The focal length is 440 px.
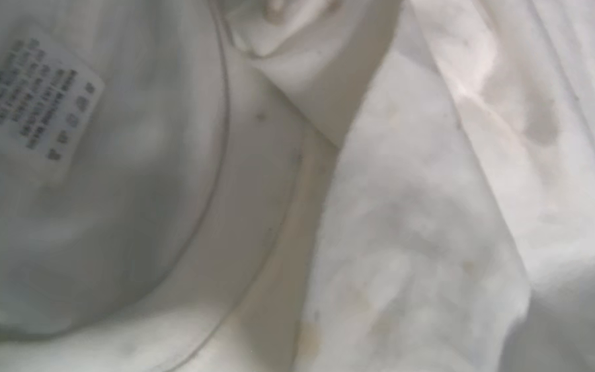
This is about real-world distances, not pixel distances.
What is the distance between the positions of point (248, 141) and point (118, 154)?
0.037 metres

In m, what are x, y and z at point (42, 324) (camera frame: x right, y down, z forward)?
(-0.069, 0.035, 0.117)

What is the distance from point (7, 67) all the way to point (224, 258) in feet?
0.244

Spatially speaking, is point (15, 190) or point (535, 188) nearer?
point (15, 190)

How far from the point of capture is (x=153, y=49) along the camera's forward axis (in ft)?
0.403

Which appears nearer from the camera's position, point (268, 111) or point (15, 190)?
point (15, 190)

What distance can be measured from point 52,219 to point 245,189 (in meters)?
0.053

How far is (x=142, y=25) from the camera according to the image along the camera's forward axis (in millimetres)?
122

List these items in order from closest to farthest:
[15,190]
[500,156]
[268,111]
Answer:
1. [15,190]
2. [268,111]
3. [500,156]

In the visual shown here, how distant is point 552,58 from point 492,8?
0.079 ft

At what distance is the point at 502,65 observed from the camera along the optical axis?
150mm

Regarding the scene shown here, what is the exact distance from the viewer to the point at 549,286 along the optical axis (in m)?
0.164

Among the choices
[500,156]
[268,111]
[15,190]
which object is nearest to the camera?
[15,190]

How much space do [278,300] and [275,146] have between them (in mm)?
45

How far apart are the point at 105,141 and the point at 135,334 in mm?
52

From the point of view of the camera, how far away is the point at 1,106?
0.111m

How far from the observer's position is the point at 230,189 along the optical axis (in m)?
0.132

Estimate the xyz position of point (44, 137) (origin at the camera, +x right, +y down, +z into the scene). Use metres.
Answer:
(-0.067, -0.012, 0.115)

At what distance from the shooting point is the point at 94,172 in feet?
0.393

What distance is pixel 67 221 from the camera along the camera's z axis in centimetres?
11.8

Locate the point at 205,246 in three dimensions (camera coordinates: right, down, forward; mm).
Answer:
(-27, 17, 131)

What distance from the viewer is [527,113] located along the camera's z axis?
0.499 feet

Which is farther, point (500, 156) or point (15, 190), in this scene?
point (500, 156)
